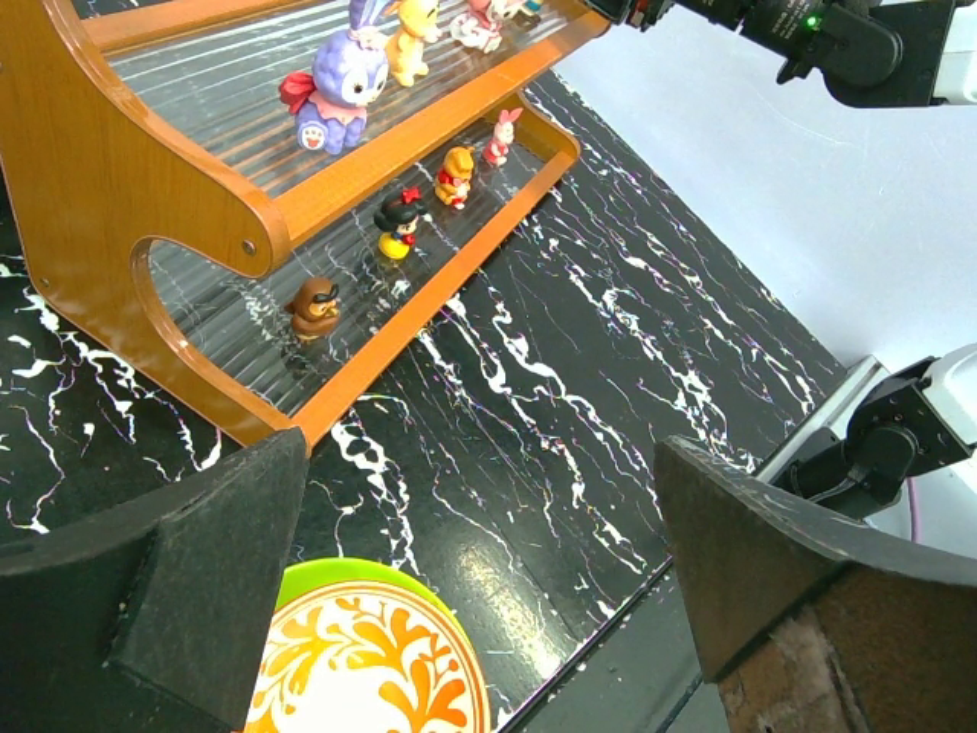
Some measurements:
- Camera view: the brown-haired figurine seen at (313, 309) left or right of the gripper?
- left
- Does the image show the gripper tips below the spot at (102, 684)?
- no
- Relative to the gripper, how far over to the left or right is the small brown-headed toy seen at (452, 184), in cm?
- left 3.3 centimeters
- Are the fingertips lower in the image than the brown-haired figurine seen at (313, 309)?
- yes
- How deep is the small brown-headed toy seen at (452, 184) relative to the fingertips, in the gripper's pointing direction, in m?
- 0.371 meters
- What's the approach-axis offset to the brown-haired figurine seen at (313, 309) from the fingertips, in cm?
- 17.7 centimeters
